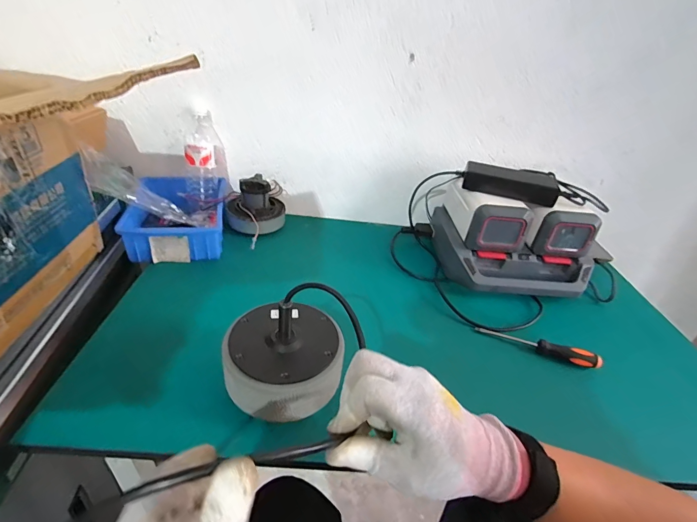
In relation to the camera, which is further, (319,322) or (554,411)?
(554,411)

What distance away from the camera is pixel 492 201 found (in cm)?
71.0

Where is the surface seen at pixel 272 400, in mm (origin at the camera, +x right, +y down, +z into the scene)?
(-83, 154, 409)

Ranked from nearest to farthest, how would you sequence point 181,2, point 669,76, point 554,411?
1. point 554,411
2. point 181,2
3. point 669,76

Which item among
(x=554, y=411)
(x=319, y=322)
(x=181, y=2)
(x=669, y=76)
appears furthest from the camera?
(x=669, y=76)

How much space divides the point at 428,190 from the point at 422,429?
0.70 meters

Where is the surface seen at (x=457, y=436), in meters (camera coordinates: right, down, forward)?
(0.074, 0.120, 0.254)

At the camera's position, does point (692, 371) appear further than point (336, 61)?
No

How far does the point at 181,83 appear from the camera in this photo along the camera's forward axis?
754 millimetres

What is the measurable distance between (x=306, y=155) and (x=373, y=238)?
0.25m

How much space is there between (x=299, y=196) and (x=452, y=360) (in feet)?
1.70

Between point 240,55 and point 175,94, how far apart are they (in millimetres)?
158

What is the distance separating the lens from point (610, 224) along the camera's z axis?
1.18 metres

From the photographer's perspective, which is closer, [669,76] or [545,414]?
[545,414]

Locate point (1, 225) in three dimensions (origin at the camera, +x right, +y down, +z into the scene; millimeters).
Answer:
(-304, -31, 325)

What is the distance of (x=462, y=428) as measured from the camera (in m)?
0.26

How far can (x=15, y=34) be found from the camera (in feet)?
2.33

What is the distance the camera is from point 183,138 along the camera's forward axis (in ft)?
2.62

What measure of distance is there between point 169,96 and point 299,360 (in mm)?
650

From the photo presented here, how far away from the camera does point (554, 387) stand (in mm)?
592

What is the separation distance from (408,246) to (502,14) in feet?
1.58

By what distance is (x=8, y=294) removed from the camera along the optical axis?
341 mm

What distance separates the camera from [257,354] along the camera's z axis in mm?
434
